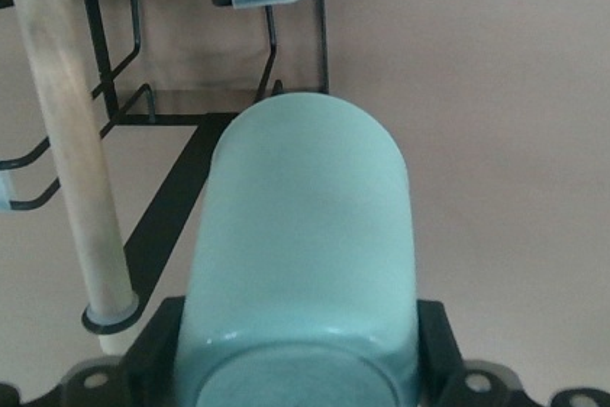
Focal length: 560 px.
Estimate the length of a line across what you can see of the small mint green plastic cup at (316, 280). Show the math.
Actual size ≈ 5.5 cm
Edge pixels: (190, 280), (413, 280)
Size in pixels = 413 − 190 = 223 px
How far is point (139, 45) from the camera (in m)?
0.324
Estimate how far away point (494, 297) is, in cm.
39.9
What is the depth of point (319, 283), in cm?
12.4
